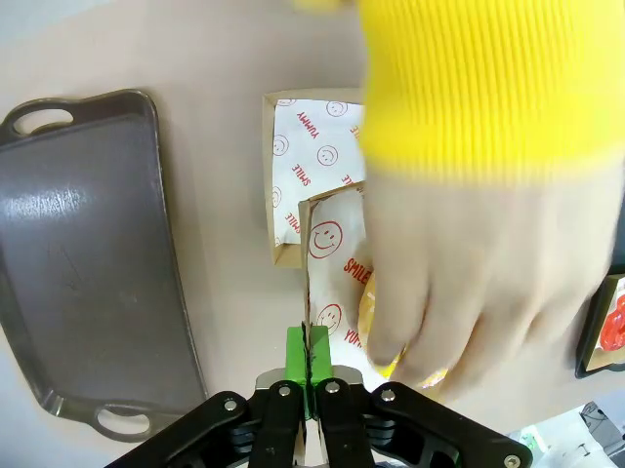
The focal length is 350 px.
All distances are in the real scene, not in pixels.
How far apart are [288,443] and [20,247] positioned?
1.338 ft

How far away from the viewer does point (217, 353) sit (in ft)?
1.177

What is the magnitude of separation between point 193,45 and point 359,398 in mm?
301

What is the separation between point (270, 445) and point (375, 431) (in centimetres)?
3.4

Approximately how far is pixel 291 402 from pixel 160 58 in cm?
30.1

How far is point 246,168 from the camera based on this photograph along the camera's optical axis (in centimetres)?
30.3

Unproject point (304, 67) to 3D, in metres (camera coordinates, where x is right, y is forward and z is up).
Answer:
(-0.007, 0.279, 0.147)

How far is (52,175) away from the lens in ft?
0.952

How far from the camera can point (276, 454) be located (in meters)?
0.079

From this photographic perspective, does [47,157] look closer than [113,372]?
Yes

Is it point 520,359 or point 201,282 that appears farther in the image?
point 520,359

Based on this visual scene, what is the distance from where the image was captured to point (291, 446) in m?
0.082

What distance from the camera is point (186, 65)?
27.3 cm

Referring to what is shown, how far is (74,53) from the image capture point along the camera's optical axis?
0.850 ft

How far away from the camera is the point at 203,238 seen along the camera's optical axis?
32.0cm

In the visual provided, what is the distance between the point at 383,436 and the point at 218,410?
0.051 metres

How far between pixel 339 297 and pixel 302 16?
9.78 inches

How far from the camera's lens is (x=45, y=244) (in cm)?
31.1

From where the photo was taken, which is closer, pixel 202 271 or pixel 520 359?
pixel 202 271

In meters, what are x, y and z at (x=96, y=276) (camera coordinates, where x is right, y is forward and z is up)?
(-0.229, 0.324, -0.040)

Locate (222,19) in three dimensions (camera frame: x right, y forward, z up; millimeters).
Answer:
(-80, 262, 194)

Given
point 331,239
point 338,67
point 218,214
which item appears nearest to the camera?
point 331,239

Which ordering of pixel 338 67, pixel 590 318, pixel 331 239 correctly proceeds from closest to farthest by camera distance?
pixel 331 239 → pixel 338 67 → pixel 590 318
